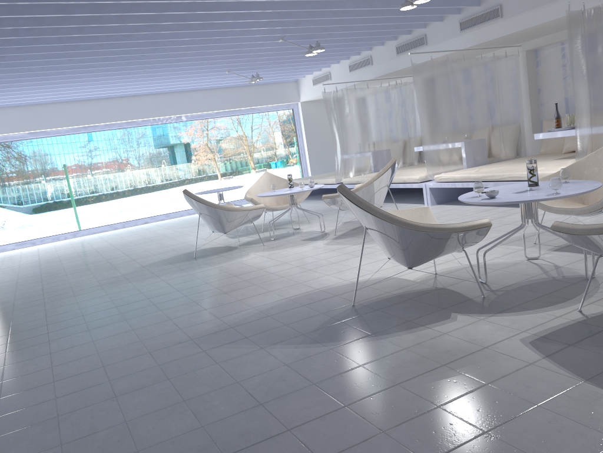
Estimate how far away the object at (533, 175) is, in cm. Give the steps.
Edges: (531, 158), (533, 187)
Real size ~ 17.9 cm
Size in the image = sqrt((533 - 531)**2 + (187 - 158)**2) = 29 px
Focal length ~ 520 px
Depth = focal length * real size / size in the image = 520 * 17.9 / 29 = 321.0 cm
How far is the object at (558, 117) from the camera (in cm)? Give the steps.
Edges: (556, 102), (558, 128)
Real size ~ 30.2 cm
Size in the image = sqrt((558 - 556)**2 + (128 - 102)**2) = 26 px
Depth = focal length * real size / size in the image = 520 * 30.2 / 26 = 604.0 cm
